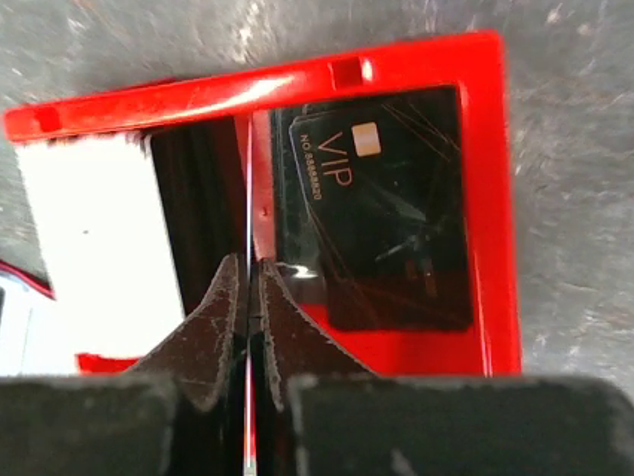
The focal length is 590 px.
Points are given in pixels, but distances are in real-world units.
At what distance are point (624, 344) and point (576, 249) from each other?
0.136ft

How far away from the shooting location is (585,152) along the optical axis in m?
0.210

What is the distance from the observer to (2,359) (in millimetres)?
296

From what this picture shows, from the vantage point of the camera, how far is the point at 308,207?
20.8 centimetres

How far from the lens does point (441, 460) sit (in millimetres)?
33

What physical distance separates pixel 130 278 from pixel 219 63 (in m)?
0.092

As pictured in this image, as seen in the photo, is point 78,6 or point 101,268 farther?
point 78,6

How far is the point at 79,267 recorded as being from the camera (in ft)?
0.670

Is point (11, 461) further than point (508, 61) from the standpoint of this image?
No

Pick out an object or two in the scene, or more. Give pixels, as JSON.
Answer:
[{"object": "black VIP card", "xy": [387, 208]}]

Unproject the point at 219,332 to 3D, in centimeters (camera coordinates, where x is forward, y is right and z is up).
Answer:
(9.6, -1.6, -1.5)

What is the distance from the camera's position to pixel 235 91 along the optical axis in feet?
0.494

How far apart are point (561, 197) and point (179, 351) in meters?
0.172

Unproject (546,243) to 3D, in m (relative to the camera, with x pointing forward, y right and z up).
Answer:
(0.224, 0.084, -0.002)

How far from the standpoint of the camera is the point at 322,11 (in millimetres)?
211

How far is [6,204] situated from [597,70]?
0.260 metres

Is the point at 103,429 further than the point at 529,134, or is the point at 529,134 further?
the point at 529,134

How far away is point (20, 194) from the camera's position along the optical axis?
0.269m
